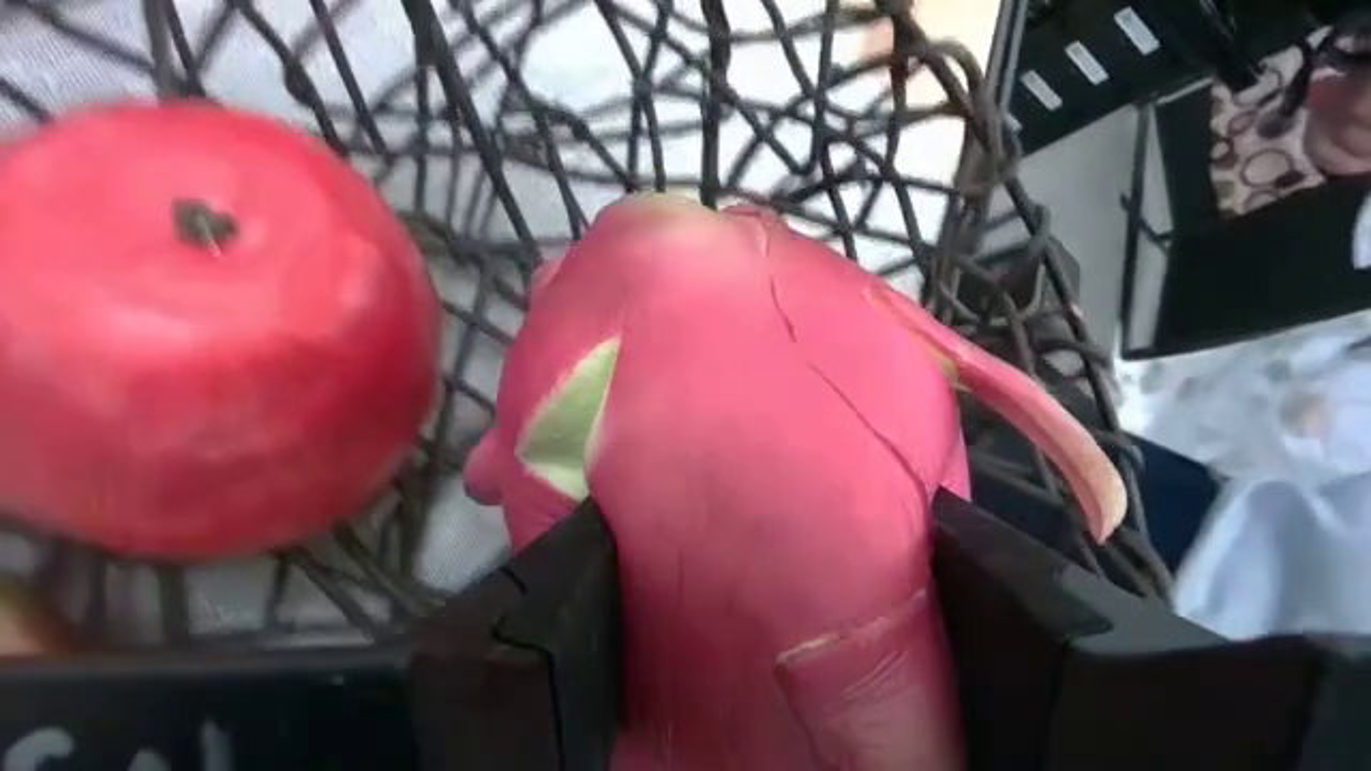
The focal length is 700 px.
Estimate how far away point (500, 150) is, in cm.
21.6
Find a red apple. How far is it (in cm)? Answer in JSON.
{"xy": [204, 322], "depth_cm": 10.3}
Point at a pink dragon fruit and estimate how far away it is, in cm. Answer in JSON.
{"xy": [748, 472], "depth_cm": 8.6}
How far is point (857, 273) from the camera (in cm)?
10.8
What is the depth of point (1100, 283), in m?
2.013
